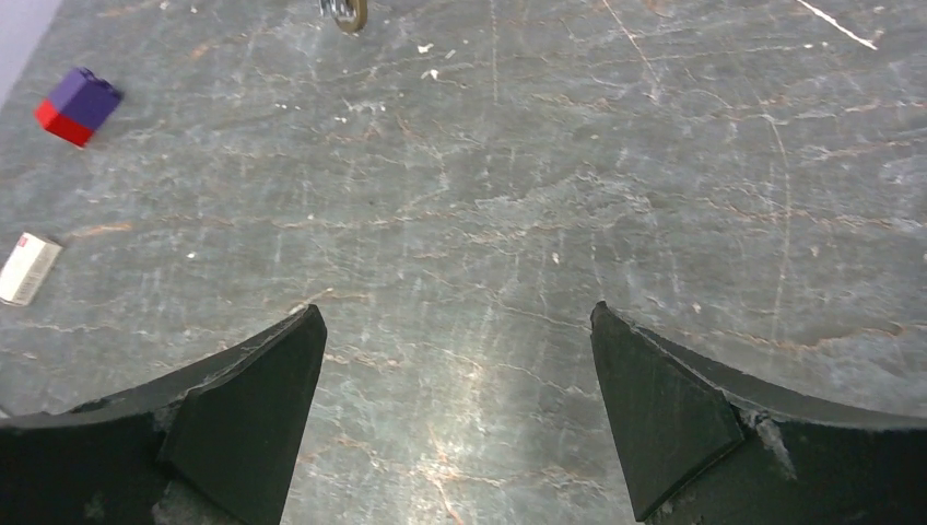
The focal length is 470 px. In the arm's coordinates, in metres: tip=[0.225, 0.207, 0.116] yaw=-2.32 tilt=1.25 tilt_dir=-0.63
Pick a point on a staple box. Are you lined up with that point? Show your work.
Staple box: pixel (27, 267)
Where the gripper would land if it went straight down: (527, 361)
Offset right in the image ~ -0.410 m
Offset up in the image ~ 0.094 m
Image right, in the arm's axes = (cos(yaw), sin(yaw)) = (cos(-2.32), sin(-2.32)) = (-0.681, -0.732)
Image up, in the arm's axes = (-sin(yaw), cos(yaw)) = (0.732, -0.681)
Move = offset right * image right + offset up * image up = -0.410 * (-0.681, -0.732) + 0.094 * (0.732, -0.681) = (0.348, 0.236) m
New position = tip + move = (0.225, 0.207) + (0.348, 0.236) = (0.573, 0.443) m
Distance to move = sqrt(0.348**2 + 0.236**2) = 0.420 m
Lined up (within 0.02 m)? 0.420 >= 0.02, so no
